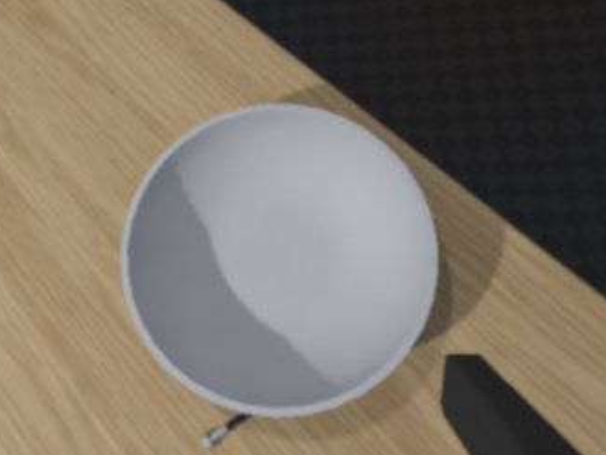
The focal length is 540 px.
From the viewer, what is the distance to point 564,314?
263 millimetres

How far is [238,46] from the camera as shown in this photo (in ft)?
0.979

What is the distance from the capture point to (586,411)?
9.99 inches

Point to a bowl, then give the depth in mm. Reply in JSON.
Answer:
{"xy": [279, 260], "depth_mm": 265}

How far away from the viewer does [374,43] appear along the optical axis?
1120 millimetres

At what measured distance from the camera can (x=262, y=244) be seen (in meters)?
0.267

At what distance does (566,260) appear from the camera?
101.2 cm

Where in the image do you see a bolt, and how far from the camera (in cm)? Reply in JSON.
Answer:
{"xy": [223, 430], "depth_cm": 24.6}
